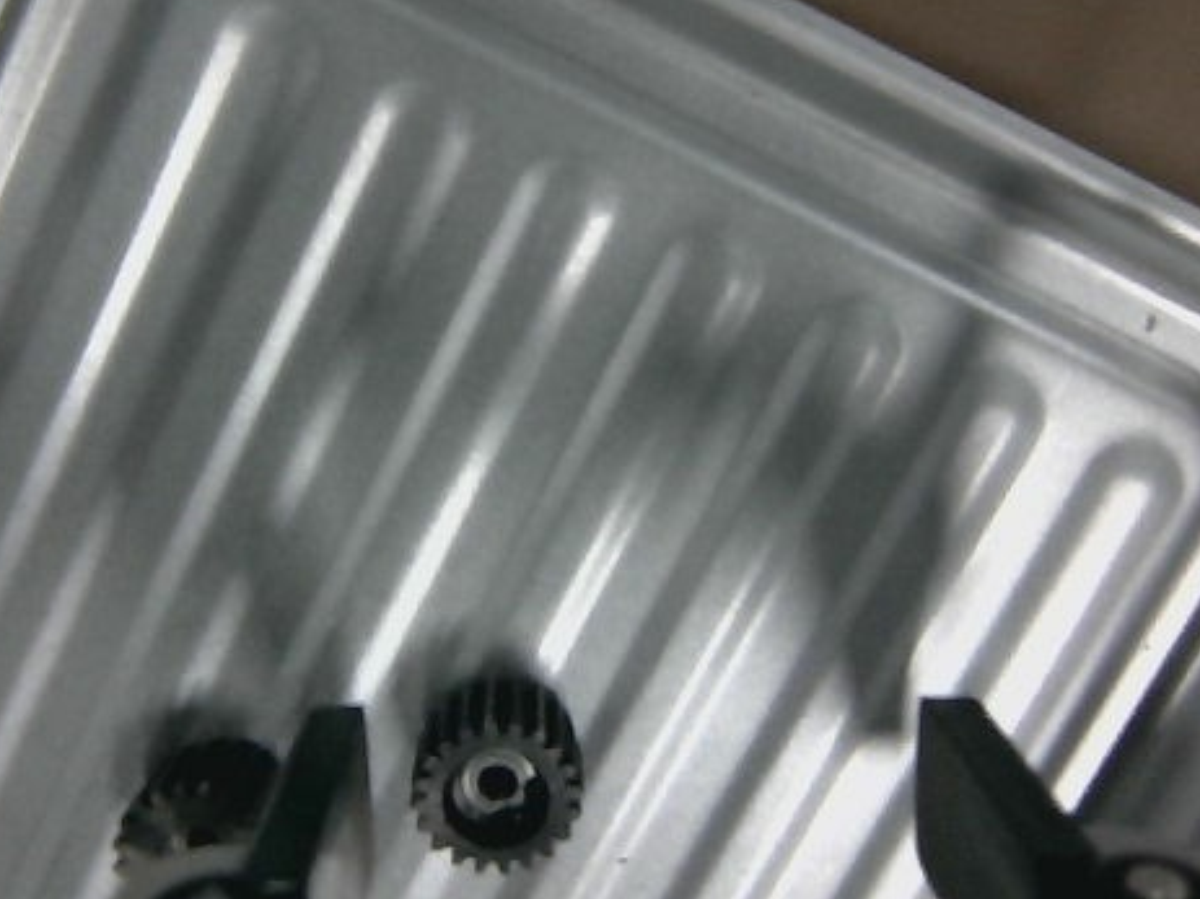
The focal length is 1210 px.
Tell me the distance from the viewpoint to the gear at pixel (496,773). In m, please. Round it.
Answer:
approx. 0.16m
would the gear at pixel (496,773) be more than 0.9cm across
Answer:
yes
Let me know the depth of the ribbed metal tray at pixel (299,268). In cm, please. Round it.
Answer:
approx. 16cm
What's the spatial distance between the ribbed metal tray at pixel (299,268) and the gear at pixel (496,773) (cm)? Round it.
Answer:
approx. 7cm
